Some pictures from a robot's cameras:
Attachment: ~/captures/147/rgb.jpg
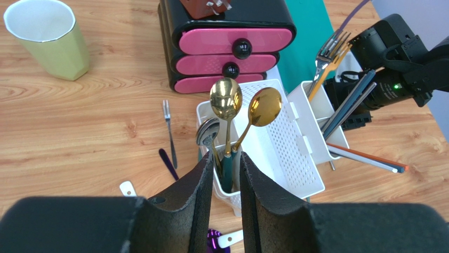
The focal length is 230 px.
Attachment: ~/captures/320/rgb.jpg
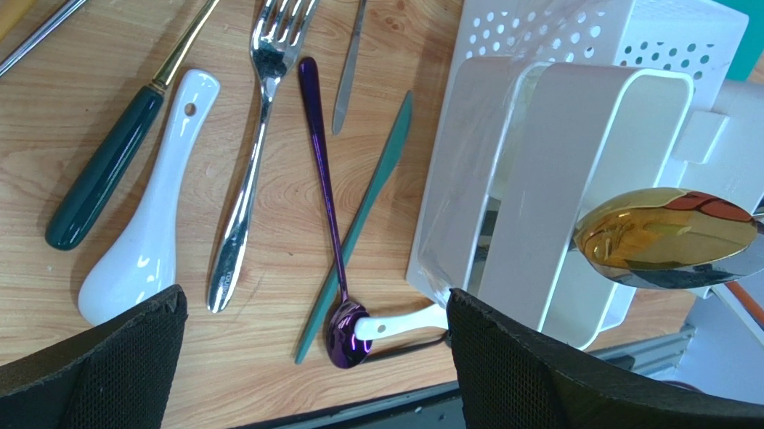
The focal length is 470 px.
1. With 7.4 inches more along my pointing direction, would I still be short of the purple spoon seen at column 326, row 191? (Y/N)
N
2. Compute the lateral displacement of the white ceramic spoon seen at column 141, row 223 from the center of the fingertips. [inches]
3 inches left
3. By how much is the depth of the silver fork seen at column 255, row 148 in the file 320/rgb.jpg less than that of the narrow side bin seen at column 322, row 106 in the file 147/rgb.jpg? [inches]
5 inches
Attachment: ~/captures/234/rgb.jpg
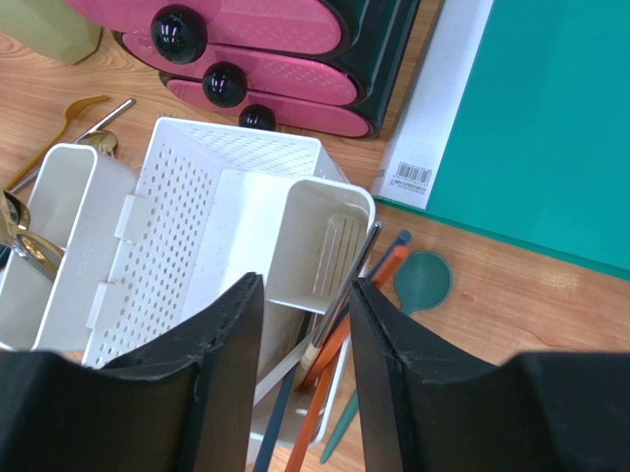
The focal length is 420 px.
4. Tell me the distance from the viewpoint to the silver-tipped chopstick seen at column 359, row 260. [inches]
8 inches
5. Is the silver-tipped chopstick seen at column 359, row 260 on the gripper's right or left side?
Right
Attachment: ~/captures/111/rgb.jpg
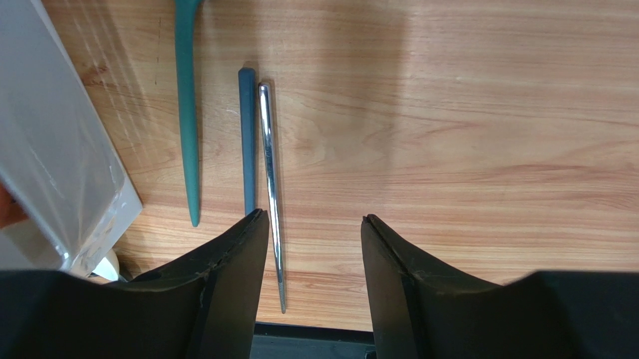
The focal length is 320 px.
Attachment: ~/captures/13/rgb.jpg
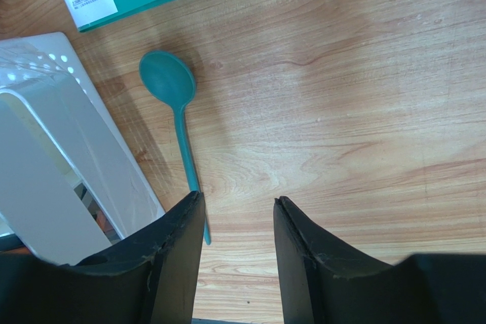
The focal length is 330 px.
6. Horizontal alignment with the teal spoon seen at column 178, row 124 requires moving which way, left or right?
Left
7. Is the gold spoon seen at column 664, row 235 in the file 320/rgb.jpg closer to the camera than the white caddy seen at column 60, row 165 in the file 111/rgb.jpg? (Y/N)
N
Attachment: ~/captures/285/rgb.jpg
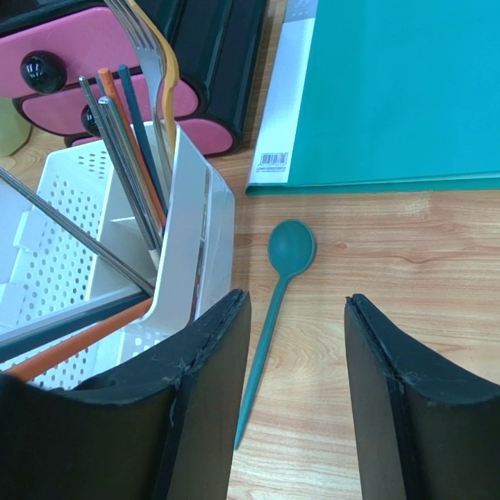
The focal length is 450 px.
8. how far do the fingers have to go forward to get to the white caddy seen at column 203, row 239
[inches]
4 inches
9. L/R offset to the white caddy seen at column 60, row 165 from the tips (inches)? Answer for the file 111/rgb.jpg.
3 inches left
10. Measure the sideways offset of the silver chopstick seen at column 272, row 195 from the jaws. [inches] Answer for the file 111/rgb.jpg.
1 inch left
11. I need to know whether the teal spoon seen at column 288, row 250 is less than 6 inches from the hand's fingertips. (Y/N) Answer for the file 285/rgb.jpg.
N
